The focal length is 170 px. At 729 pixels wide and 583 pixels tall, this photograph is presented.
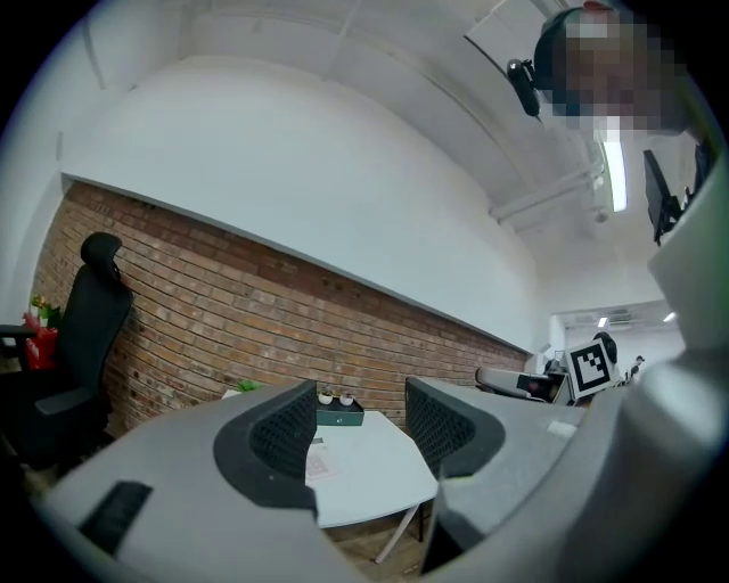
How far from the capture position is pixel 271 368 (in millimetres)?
723

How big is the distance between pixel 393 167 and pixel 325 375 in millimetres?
1376

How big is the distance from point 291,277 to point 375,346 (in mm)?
601

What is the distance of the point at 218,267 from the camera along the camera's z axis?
2.221ft

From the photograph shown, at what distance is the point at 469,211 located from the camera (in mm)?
1395

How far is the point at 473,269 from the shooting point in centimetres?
126.6

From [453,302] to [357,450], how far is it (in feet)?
3.361

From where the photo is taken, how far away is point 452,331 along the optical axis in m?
1.256

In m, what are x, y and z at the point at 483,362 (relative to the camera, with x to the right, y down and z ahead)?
(1.183, 0.695, 1.421)

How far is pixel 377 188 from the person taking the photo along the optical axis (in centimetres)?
94.9

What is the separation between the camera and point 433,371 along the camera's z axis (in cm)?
112.7

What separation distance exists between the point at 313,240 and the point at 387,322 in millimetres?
625

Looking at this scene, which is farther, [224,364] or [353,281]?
[353,281]

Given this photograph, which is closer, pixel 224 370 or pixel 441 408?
pixel 441 408

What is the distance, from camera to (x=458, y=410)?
6.4cm

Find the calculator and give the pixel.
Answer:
[319, 462]

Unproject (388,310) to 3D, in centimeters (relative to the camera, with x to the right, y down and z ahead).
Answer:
(15.8, 11.1, 103.6)

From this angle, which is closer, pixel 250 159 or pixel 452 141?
pixel 250 159
